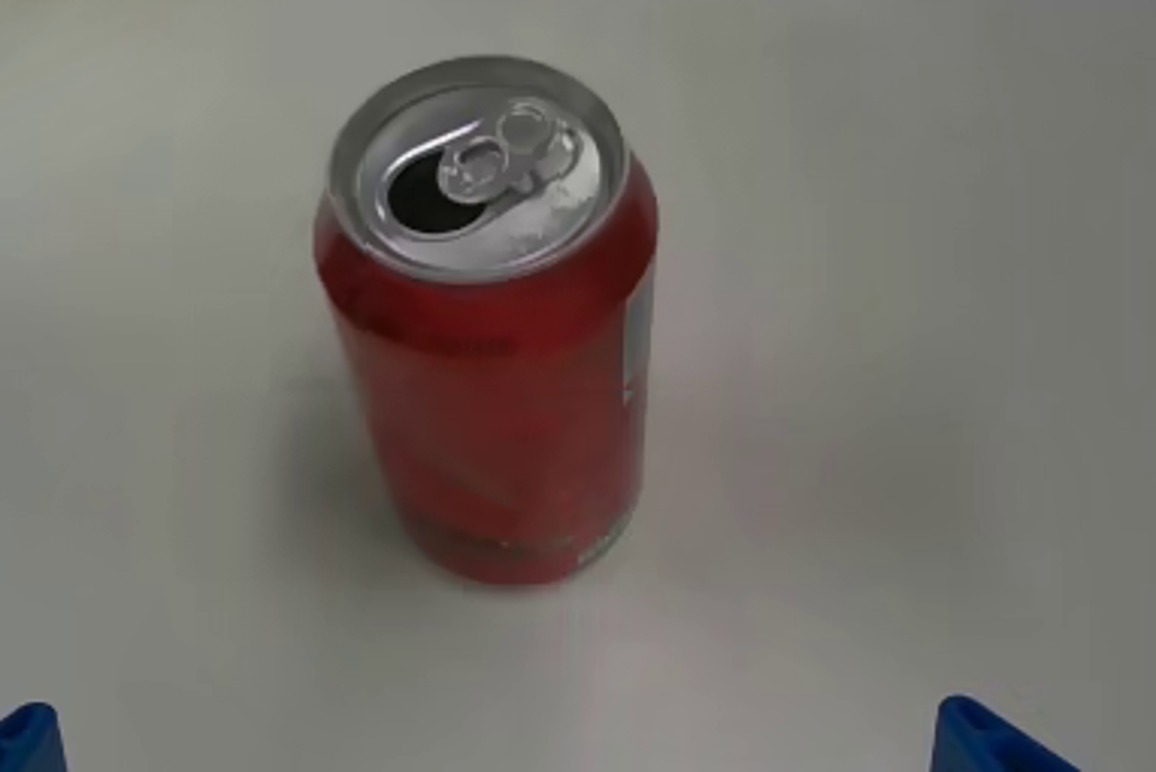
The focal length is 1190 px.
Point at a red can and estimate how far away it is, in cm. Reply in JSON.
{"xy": [488, 273], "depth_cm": 20.6}
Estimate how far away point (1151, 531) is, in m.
0.304
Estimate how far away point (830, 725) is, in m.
0.282
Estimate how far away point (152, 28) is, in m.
0.435
